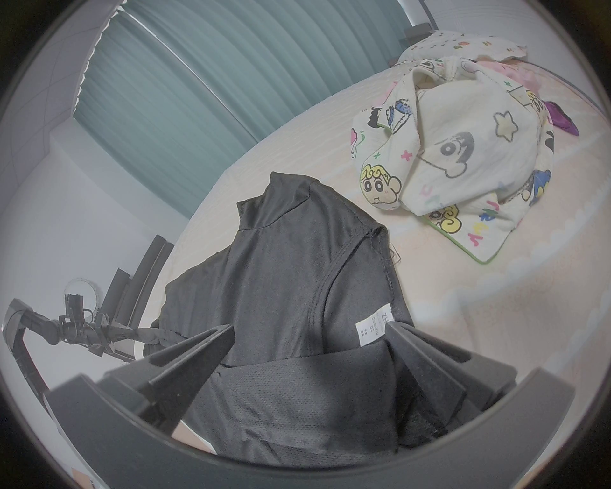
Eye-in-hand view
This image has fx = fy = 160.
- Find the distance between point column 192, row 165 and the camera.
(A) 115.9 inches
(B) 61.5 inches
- B
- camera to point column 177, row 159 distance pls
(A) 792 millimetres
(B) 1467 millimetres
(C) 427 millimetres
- B
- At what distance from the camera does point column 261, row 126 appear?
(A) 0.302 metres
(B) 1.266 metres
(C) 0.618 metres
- B
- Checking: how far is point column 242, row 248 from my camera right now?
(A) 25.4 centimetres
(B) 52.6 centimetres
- A
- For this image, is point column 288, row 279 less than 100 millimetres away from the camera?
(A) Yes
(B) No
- B
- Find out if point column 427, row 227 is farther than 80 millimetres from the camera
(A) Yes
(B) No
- A
